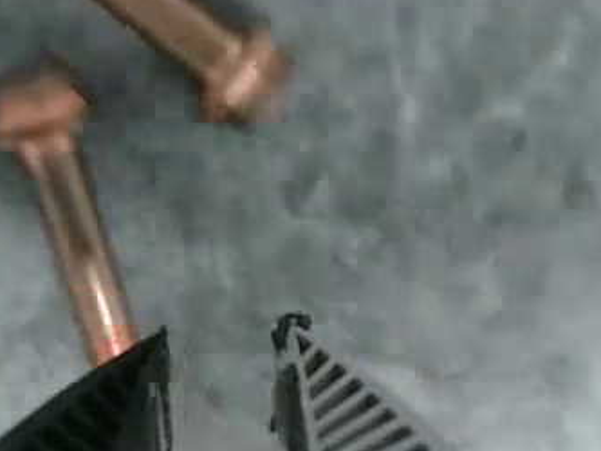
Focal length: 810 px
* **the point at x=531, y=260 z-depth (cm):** 16
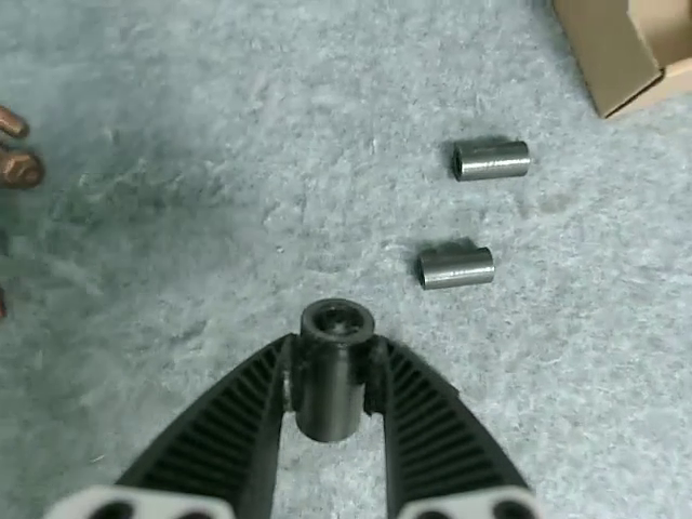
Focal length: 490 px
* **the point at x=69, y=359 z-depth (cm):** 24
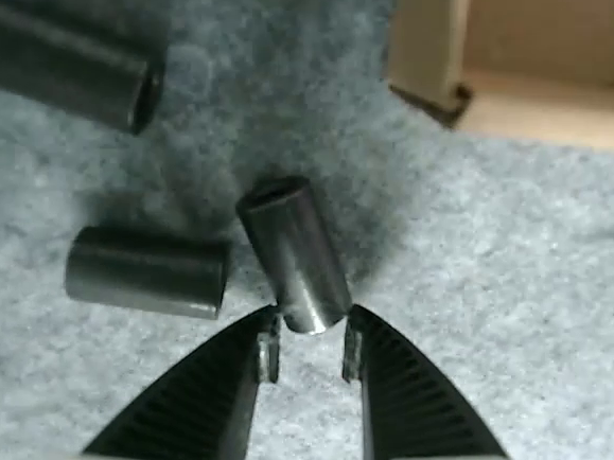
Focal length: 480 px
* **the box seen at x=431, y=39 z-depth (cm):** 7
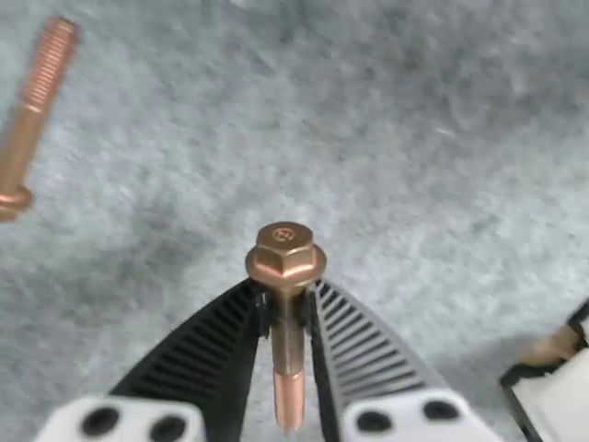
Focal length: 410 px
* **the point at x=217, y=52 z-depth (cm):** 14
